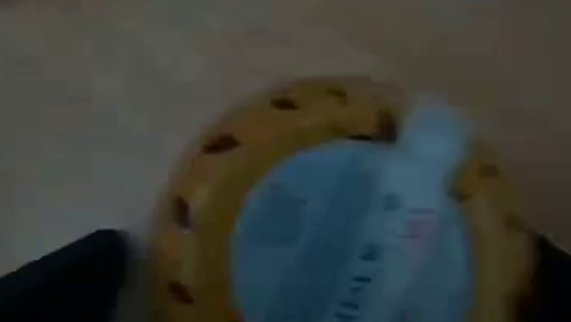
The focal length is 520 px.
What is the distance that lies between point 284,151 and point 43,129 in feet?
0.209

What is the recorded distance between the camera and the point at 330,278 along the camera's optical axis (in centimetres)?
7.8

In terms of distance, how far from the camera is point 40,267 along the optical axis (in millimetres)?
81

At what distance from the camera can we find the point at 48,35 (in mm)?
117

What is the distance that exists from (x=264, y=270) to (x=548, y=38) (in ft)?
0.297

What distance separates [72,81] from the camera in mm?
115

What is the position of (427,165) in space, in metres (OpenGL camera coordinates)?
(0.022, -0.001, -0.081)

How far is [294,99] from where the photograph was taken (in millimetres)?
86

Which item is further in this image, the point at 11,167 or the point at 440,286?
the point at 11,167

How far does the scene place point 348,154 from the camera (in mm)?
81

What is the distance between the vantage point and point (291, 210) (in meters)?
0.079

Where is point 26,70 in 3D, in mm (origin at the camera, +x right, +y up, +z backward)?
(-61, 21, -115)

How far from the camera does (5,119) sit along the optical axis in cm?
11.3

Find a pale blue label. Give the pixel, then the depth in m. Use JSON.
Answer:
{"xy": [348, 267], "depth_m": 0.078}

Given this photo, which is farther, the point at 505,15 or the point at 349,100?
the point at 505,15

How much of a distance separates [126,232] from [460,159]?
7.0 cm

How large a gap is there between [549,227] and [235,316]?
75 mm

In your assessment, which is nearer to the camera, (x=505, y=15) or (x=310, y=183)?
(x=310, y=183)
